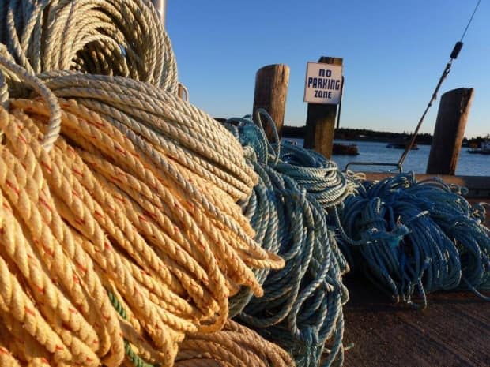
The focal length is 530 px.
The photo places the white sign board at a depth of 4.68 metres.
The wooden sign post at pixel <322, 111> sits 4.76 metres from the camera.
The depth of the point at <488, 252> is 3.18 metres.
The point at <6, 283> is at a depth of 1.91 metres.
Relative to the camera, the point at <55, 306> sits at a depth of 1.95 metres.
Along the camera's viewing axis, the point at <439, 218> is 3.30 metres out.
